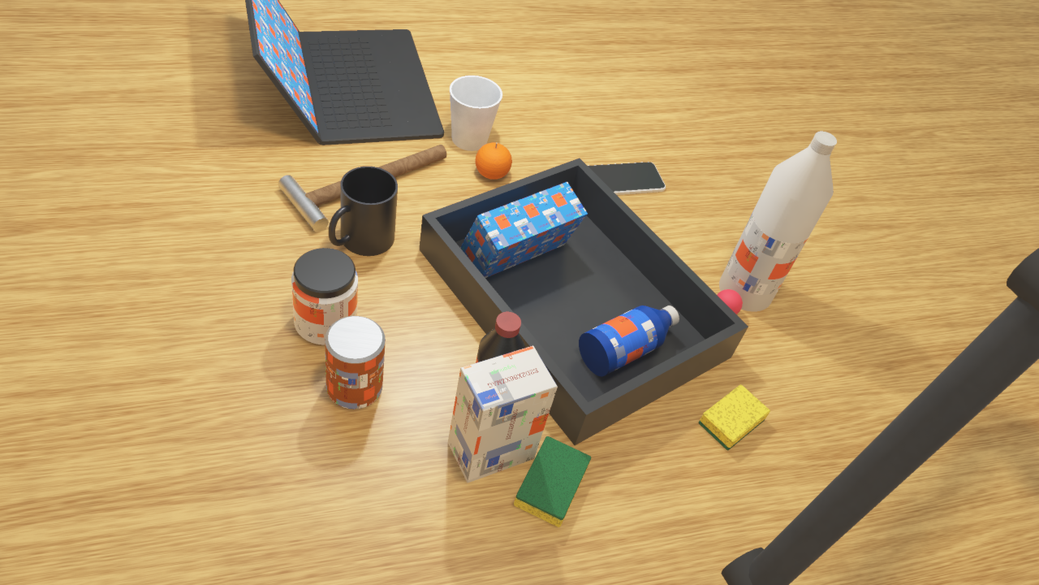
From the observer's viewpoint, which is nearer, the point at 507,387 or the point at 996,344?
the point at 996,344

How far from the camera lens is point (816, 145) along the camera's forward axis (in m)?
1.163

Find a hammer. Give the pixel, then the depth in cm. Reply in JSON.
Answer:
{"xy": [332, 190], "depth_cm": 136.9}

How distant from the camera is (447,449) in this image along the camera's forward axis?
1.126m

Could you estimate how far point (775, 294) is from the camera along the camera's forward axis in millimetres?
1362

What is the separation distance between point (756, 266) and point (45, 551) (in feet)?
3.258

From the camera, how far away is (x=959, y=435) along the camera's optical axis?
1270mm

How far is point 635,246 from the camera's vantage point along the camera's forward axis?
1.370 m

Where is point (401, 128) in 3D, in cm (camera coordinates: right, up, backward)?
(-20.4, 28.3, -151.0)

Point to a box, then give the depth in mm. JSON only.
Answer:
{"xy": [500, 413], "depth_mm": 997}

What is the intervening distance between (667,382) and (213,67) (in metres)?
0.983

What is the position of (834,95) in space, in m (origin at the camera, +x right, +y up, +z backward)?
(0.652, 0.408, -1.808)

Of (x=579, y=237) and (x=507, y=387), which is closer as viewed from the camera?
(x=507, y=387)

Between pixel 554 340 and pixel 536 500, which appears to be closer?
pixel 536 500

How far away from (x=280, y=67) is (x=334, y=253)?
1.342 feet

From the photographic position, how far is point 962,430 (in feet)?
4.189

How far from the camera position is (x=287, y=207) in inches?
53.66

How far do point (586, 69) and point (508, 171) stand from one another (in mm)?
393

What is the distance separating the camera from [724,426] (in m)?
1.184
